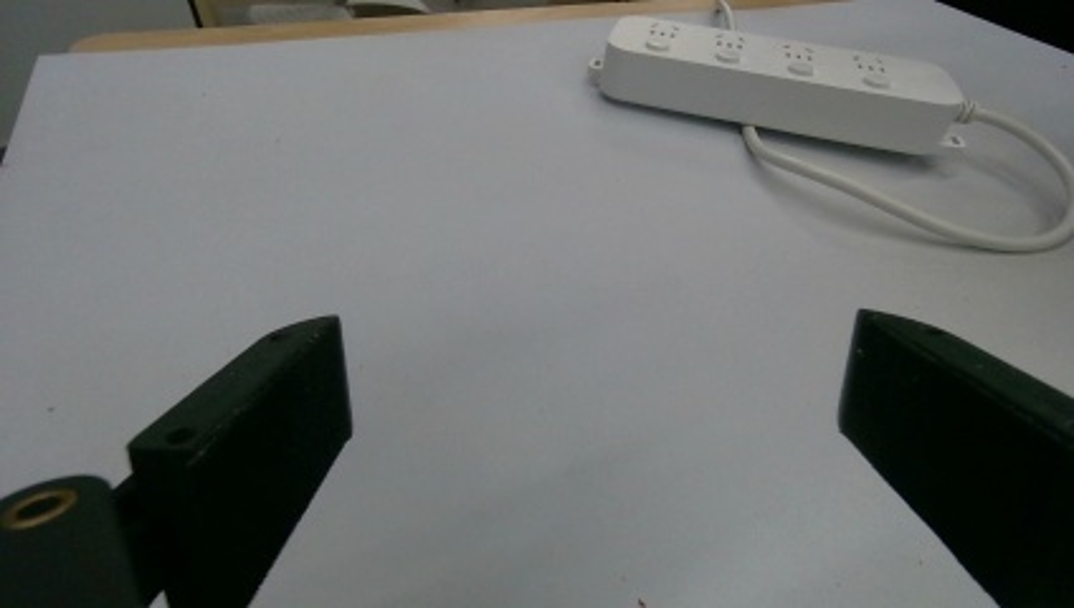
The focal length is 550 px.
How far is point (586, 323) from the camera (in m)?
0.218
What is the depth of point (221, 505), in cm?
6.2
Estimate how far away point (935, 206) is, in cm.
29.8
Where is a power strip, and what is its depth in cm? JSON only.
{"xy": [834, 95], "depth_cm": 30.7}
